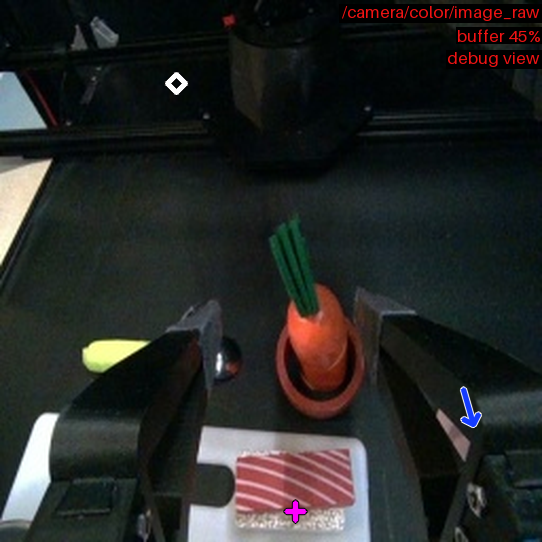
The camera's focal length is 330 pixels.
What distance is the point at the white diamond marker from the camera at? 0.495 metres
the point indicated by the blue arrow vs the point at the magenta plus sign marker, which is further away The point at the magenta plus sign marker
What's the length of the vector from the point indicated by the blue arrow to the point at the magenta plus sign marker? 0.164 metres
